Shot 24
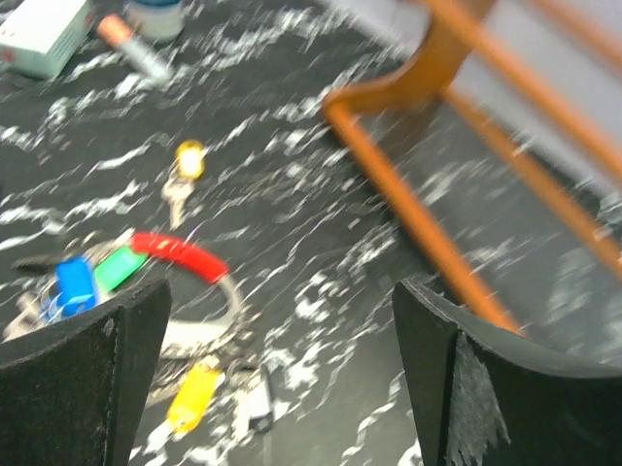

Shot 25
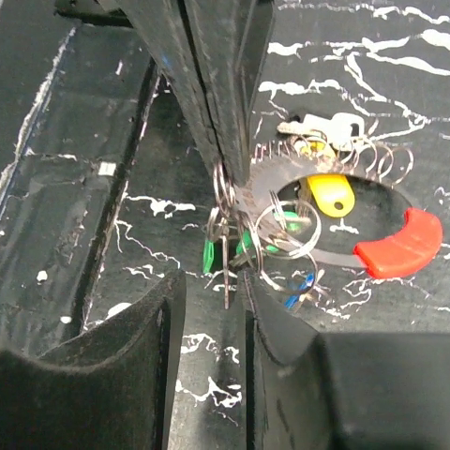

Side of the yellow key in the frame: right.
